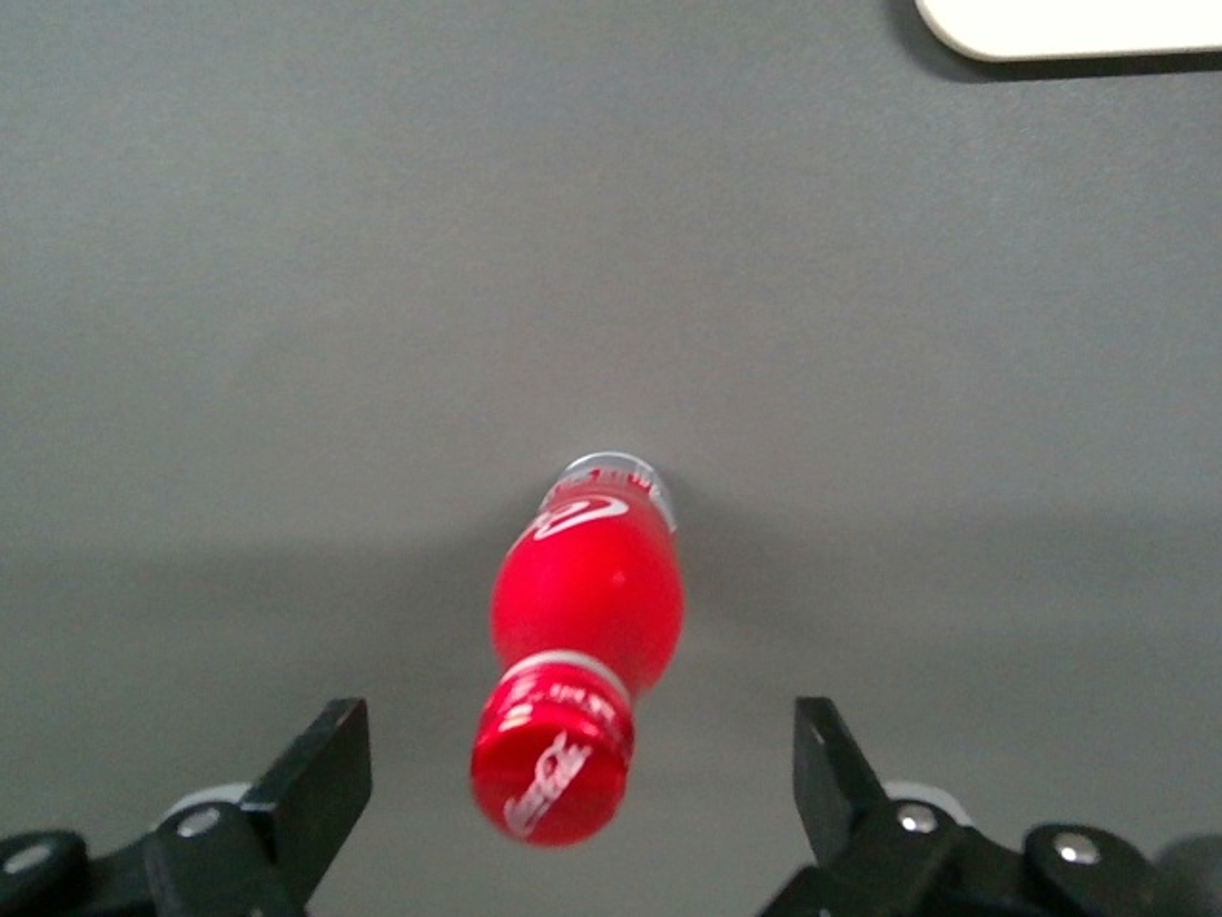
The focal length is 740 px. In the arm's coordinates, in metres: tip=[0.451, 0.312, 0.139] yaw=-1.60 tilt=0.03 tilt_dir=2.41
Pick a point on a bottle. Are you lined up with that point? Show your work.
Bottle: pixel (587, 593)
Where the gripper would land: (573, 712)
Offset right in the image ≈ 0.002 m
Offset up in the image ≈ 0.021 m
Image right, in the arm's axes = (cos(yaw), sin(yaw)) = (cos(-1.60), sin(-1.60)) = (-0.029, -1.000)
Image up, in the arm's axes = (-sin(yaw), cos(yaw)) = (1.000, -0.029)
Move = offset right × image right + offset up × image up = 0.002 × (-0.029, -1.000) + 0.021 × (1.000, -0.029) = (0.021, -0.003) m
Goal = tip + move = (0.451, 0.312) + (0.021, -0.003) = (0.472, 0.309) m
Distance to move = √(0.021² + (-0.003)²) = 0.021 m
Lined up (within 0.02 m)? 0.021 ≥ 0.02, so no
